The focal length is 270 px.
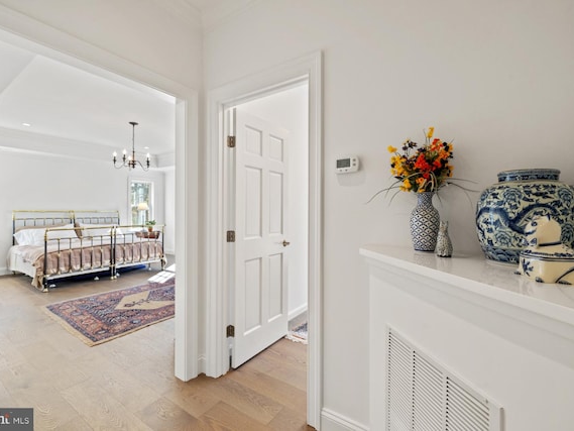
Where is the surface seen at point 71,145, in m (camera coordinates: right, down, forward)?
(-4.61, -1.49, 5.81)

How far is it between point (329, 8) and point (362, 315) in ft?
5.72

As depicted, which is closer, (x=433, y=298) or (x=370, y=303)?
(x=433, y=298)

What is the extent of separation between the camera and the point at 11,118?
4427 mm

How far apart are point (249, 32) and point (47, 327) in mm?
3650

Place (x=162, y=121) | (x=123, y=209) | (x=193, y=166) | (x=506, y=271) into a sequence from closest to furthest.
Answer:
(x=506, y=271)
(x=193, y=166)
(x=162, y=121)
(x=123, y=209)

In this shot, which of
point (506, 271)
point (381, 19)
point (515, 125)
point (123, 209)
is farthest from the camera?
point (123, 209)

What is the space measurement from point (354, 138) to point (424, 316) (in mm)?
971

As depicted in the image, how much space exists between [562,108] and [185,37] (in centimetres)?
228

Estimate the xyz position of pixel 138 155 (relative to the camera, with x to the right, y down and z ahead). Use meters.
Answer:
(-3.98, -1.59, 7.29)

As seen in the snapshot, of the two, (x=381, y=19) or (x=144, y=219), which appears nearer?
(x=381, y=19)

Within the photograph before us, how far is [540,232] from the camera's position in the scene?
66 cm

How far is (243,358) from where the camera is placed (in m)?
2.28

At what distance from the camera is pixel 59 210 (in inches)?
244

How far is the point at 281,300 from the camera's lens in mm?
2767

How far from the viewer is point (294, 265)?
3350mm

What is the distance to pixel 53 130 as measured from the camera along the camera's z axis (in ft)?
16.9

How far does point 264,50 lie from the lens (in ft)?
6.07

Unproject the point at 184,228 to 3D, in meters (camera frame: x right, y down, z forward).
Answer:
(-0.78, 0.10, 2.06)

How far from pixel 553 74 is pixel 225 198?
188 centimetres

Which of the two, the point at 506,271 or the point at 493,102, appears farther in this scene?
the point at 493,102

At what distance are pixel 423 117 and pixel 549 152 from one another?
0.49m

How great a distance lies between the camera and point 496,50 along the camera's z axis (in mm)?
1111
